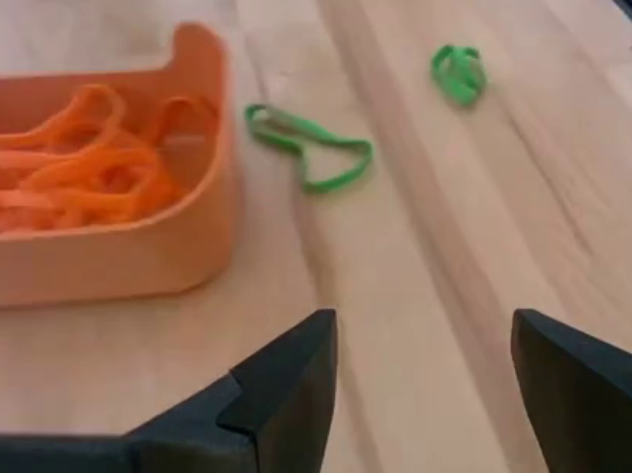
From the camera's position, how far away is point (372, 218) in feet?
0.725

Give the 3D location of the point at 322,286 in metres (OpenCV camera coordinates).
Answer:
(0.003, 0.020, 0.204)

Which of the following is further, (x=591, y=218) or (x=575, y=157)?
(x=575, y=157)

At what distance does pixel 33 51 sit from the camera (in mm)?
303

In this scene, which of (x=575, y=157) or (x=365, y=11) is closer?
(x=575, y=157)

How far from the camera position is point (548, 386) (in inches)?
3.26

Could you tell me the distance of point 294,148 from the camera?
0.807ft

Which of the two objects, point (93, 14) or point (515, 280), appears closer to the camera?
point (515, 280)

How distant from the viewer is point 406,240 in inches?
8.39

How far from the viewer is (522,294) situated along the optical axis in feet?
0.636

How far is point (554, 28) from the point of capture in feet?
0.945

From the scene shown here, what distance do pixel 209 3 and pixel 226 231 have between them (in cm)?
19.2

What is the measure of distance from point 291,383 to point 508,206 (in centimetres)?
17.6

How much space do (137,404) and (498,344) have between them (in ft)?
0.441

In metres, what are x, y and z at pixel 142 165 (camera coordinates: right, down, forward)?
(-0.073, -0.030, 0.225)

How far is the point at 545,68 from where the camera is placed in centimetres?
26.9

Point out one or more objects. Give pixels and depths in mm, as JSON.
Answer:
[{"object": "table", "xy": [531, 203], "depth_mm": 219}]

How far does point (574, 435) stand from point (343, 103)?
0.216 metres
